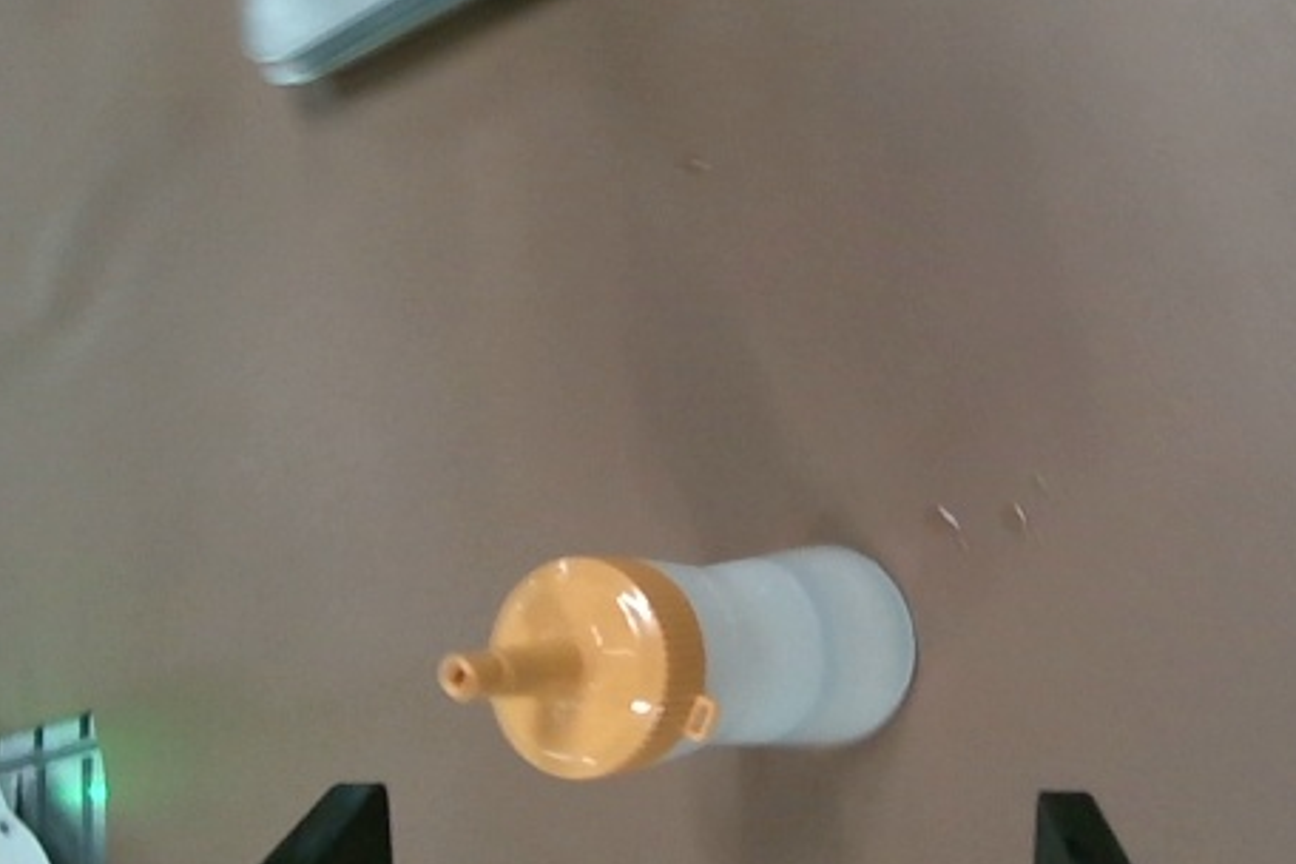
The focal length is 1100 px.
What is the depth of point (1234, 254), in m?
0.37
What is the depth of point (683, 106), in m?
0.48
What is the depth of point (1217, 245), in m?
0.37
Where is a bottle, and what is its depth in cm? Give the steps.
Pixel: (621, 663)
Edge pixels: (672, 565), (680, 755)
Size in the image = √((680 - 672)² + (755 - 565)²) = 190 px
Real size ≈ 4.7 cm
Distance = focal length · real size / size in the image = 1100 · 4.7 / 190 = 27.2 cm
